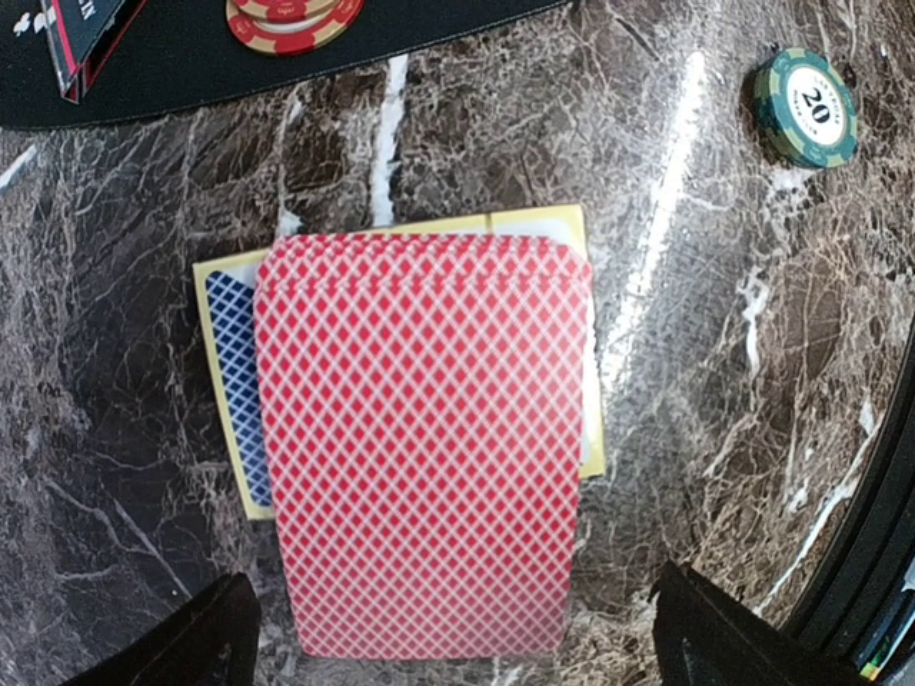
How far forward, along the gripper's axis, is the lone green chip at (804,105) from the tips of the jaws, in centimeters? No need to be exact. 7 centimeters
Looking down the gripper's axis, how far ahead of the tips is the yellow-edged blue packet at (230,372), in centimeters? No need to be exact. 3 centimeters
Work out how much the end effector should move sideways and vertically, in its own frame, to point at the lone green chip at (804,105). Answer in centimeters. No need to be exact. right: 11 centimeters and up: 11 centimeters
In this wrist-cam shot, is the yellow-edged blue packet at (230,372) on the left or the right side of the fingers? left
